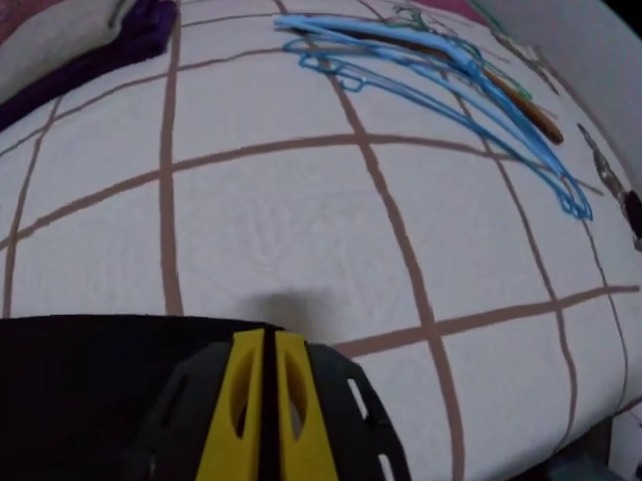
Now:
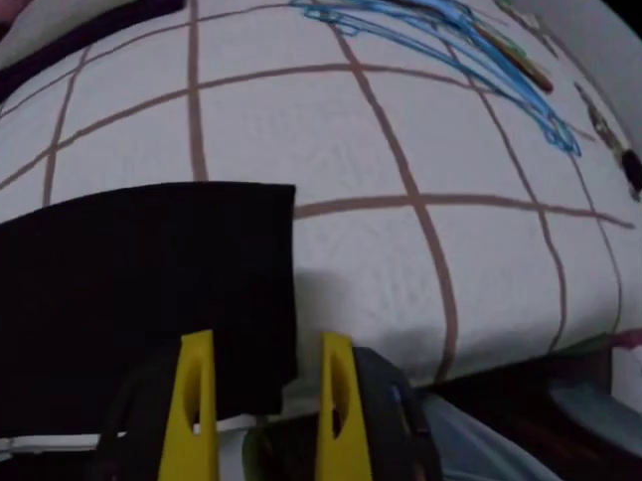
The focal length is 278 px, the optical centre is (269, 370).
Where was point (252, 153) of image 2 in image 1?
[235, 274]
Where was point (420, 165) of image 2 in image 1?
[437, 281]
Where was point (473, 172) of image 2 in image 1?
[496, 278]
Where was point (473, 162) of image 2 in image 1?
[496, 264]
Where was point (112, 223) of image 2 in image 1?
[76, 358]
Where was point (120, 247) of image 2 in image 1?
[87, 391]
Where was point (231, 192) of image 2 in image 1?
[209, 333]
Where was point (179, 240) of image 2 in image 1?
[151, 394]
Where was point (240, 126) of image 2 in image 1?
[220, 231]
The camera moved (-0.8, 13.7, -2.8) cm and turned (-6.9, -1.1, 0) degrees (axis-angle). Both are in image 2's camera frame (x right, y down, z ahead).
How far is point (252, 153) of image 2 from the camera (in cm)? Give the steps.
Match in image 1: (235, 274)
Lens distortion: too large to triangulate
Estimated depth ~ 27.6 cm
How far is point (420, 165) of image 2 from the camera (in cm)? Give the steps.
Match in image 1: (437, 281)
Lens distortion: too large to triangulate
Estimated depth ~ 26.8 cm
